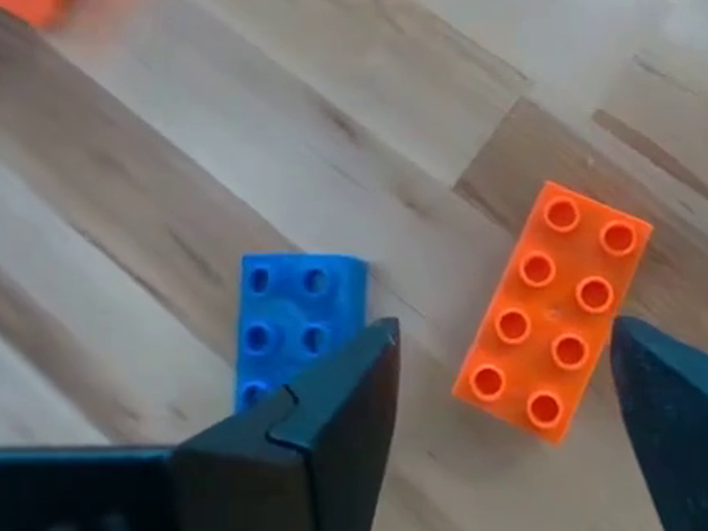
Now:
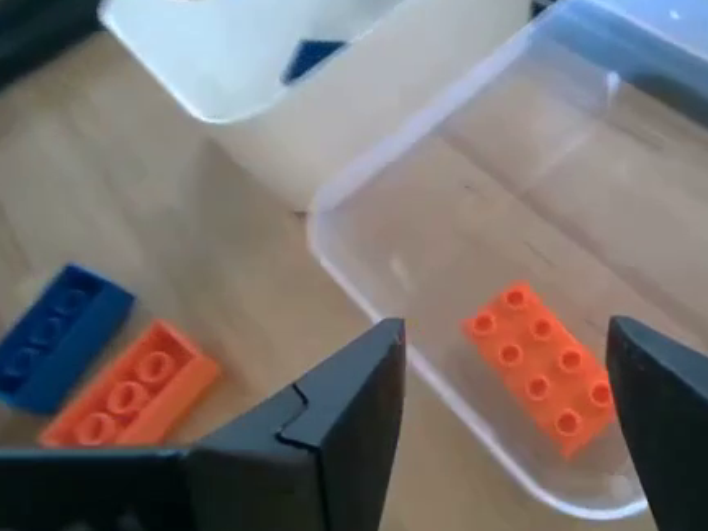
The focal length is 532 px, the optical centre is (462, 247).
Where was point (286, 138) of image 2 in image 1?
out of view
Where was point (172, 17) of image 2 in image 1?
out of view
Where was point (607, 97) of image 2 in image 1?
out of view
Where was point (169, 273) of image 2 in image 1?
out of view
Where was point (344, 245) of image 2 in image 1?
out of view
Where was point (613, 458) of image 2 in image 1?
out of view
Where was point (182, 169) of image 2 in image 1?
out of view
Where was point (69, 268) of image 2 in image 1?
out of view
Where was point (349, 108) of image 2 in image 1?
out of view
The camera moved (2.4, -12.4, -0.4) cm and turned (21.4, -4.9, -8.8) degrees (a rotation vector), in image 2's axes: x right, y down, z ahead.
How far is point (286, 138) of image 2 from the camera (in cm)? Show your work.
Same point in image 1: out of view, so can't triangulate
Estimated depth ≈ 23.1 cm
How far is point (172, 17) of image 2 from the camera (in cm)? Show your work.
Same point in image 1: out of view, so can't triangulate
Estimated depth ≈ 29.3 cm
